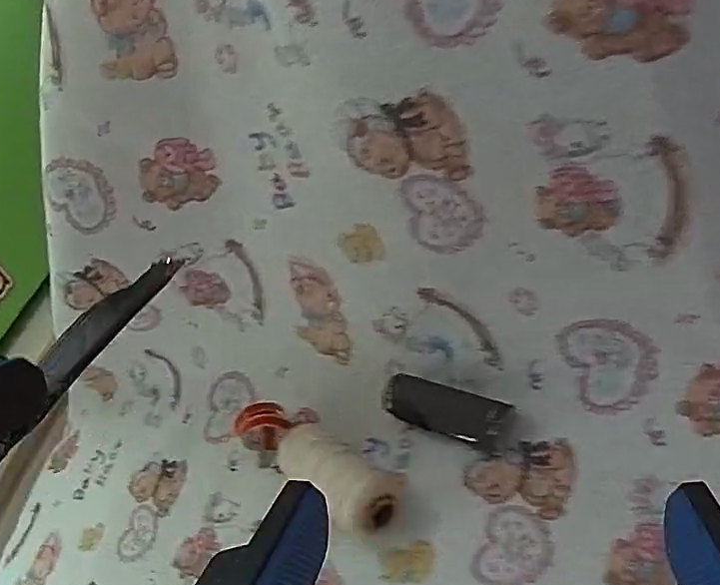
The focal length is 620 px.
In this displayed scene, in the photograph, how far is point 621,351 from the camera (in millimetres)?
185

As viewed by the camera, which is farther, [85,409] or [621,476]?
[85,409]

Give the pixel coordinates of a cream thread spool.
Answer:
[347, 472]

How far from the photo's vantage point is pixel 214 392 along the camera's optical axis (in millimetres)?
284

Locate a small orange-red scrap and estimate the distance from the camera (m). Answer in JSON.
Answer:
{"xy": [257, 422], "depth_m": 0.228}

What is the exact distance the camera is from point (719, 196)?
5.38 inches

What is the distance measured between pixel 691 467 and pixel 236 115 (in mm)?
183

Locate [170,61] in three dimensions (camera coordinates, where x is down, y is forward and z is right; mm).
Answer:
(-77, 191, -67)

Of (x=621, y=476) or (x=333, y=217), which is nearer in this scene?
(x=621, y=476)

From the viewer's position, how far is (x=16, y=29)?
0.37 meters

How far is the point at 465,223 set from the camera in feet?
0.59

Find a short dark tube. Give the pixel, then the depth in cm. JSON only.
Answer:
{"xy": [451, 407], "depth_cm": 20.4}

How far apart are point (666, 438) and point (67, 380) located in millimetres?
192

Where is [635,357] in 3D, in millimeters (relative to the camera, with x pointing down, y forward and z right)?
(21, 183, 88)

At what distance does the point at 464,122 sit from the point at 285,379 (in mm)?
145

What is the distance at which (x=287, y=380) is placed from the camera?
261mm

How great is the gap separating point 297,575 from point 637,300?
12.9 centimetres

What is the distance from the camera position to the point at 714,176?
13.4 cm

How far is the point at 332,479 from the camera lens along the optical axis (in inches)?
7.58

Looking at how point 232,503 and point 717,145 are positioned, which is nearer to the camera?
point 717,145
